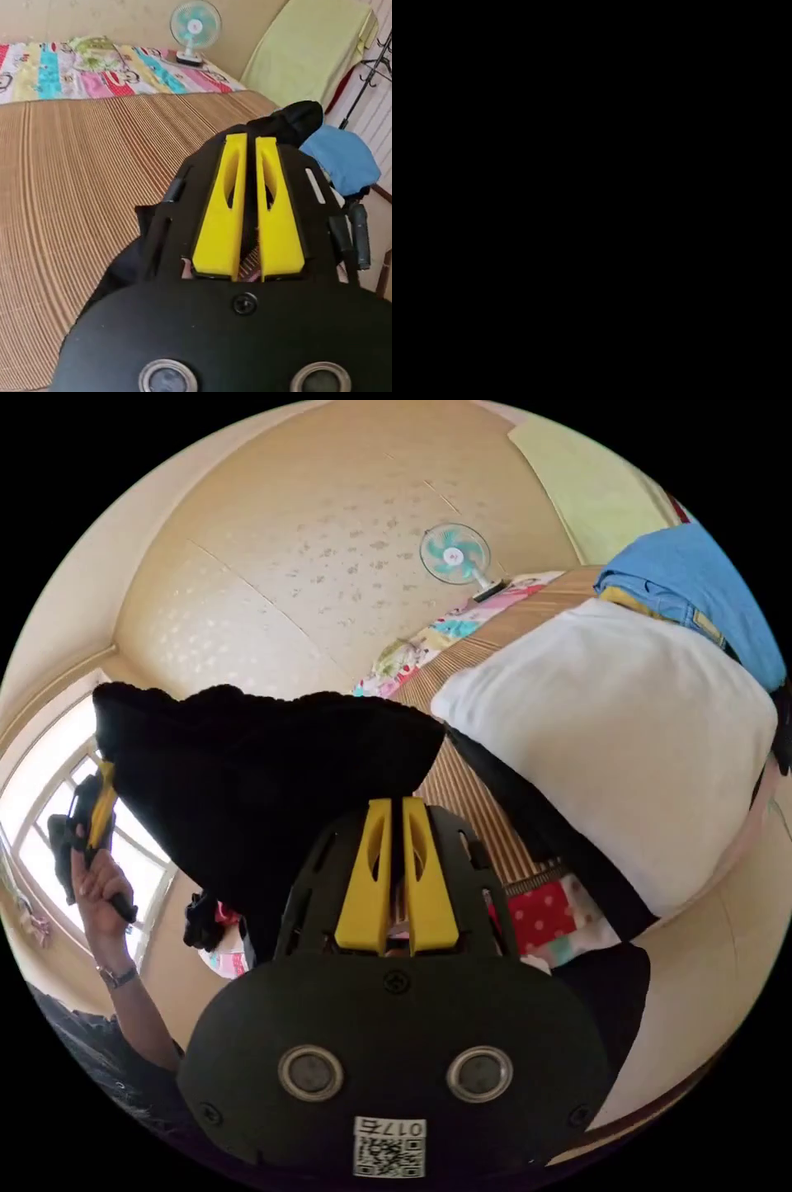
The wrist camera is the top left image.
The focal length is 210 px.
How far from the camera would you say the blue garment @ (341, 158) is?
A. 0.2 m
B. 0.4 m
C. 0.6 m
C
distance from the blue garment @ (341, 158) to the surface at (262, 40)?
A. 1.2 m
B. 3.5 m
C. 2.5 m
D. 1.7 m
D
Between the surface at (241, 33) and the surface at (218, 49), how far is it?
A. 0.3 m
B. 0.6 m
A
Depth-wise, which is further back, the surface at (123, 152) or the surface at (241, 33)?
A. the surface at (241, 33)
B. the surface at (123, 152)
A
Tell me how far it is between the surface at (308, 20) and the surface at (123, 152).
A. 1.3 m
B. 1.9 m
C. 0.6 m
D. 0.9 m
B
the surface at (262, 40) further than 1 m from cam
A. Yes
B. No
A
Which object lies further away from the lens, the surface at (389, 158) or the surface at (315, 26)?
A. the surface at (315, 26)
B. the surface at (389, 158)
B
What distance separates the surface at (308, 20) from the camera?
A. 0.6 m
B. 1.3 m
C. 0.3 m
B
